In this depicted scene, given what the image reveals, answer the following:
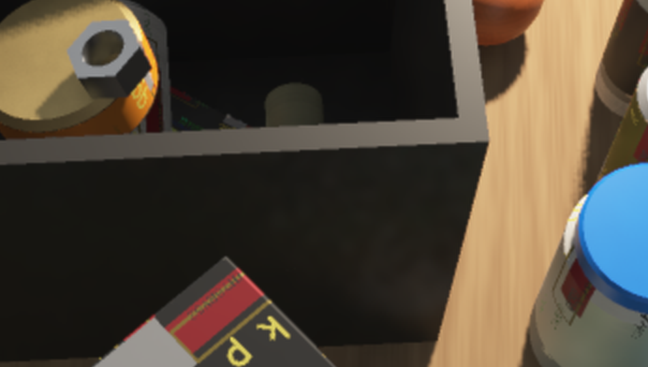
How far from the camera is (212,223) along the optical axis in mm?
588

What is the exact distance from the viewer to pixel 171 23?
2.548 ft

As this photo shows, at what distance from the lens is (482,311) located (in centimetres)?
74.1

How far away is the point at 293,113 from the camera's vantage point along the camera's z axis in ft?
2.42
